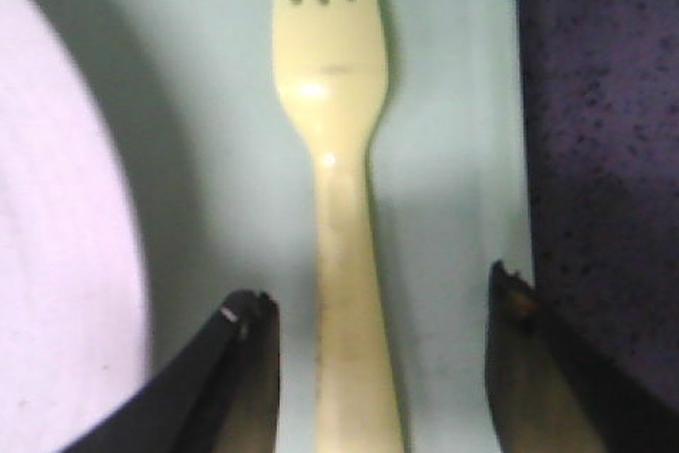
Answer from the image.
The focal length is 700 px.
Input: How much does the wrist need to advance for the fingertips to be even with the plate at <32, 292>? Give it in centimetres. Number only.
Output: 4.3
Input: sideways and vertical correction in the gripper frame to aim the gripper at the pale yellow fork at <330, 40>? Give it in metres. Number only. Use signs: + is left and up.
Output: [0.011, 0.037]
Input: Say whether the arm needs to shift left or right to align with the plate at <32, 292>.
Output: left
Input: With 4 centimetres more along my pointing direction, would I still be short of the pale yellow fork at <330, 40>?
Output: Yes.
